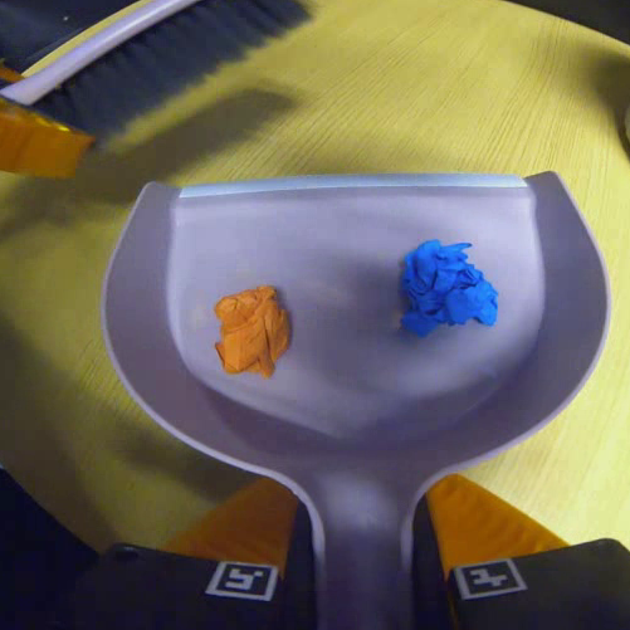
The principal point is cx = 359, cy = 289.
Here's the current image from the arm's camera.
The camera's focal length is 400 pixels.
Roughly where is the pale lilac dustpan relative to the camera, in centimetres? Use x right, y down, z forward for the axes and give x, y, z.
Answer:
[1.2, 5.5, 15.8]
